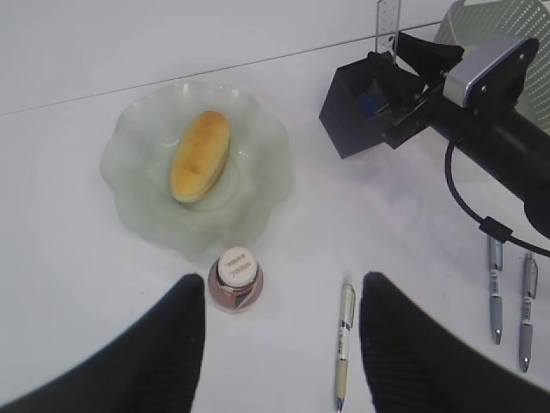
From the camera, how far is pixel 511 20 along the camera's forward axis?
609 mm

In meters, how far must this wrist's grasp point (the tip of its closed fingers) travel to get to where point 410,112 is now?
0.313

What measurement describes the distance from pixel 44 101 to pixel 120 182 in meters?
0.181

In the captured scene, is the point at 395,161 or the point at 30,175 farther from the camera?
the point at 395,161

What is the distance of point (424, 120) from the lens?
15.51 inches

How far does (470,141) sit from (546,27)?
32.7cm

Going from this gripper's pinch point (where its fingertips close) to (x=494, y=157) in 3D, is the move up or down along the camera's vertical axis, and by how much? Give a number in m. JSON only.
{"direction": "up", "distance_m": 0.062}

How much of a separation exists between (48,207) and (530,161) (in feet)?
1.664

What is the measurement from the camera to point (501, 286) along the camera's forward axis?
20.94 inches

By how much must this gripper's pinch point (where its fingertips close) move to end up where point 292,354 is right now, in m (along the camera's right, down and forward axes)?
(0.017, 0.152, 0.360)

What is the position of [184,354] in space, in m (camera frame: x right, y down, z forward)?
(-0.021, 0.037, 0.097)

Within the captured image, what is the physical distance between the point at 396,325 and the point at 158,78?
55.9 centimetres

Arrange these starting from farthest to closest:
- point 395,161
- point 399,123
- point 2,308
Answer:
point 395,161, point 2,308, point 399,123

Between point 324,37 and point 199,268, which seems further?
point 324,37

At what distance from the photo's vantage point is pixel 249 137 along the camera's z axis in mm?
540

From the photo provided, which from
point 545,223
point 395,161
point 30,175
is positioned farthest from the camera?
point 395,161

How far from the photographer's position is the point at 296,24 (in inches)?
25.05

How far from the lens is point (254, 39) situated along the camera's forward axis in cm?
62.0

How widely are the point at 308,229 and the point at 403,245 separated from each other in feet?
0.399

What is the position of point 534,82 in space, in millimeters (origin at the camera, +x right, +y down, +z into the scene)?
(372, -159, 613)

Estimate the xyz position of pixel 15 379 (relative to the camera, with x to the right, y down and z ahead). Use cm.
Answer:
(-27.2, 19.6, 44.6)

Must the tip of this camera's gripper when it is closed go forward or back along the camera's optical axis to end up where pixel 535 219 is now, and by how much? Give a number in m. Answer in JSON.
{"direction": "forward", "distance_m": 0.236}

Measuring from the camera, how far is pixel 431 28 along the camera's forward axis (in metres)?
0.658

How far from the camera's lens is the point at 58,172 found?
0.525 m

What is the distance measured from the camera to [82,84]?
56.9cm

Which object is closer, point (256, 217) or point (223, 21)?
point (256, 217)

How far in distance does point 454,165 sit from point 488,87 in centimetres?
25.0
